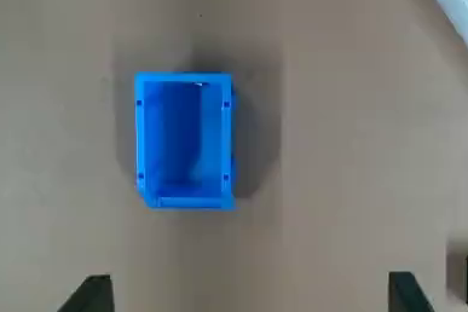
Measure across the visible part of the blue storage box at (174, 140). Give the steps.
True size: about 11.1 cm
Edge pixels: (137, 140), (231, 140)
Size in the image = 231 - 137 = 94 px
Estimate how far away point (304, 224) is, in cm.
64.7
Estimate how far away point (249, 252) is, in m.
0.65
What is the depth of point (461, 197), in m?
0.64
